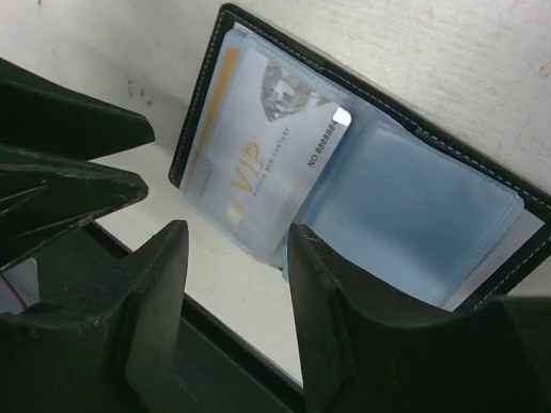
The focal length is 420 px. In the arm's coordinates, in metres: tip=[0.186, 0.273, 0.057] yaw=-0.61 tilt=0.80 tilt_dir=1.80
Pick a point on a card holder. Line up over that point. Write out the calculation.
Card holder: at (408, 201)
Where the gripper would land: (298, 194)
Offset right in the picture ≈ 0.044 m
Offset up in the picture ≈ 0.008 m
Picture right, in the arm's axes = (cos(yaw), sin(yaw)) = (cos(-0.61), sin(-0.61)) = (0.820, -0.573)
Picture up, in the arm's axes = (-sin(yaw), cos(yaw)) = (0.573, 0.820)
Move = offset right · picture right + offset up · picture up = 0.044 · (0.820, -0.573) + 0.008 · (0.573, 0.820) = (0.041, -0.019) m
Target = tip + move = (0.186, 0.273) + (0.041, -0.019) = (0.227, 0.254) m
Distance to move = √(0.041² + (-0.019)²) = 0.045 m
Lined up before the move (within 0.02 m)? 0.045 ≥ 0.02, so no
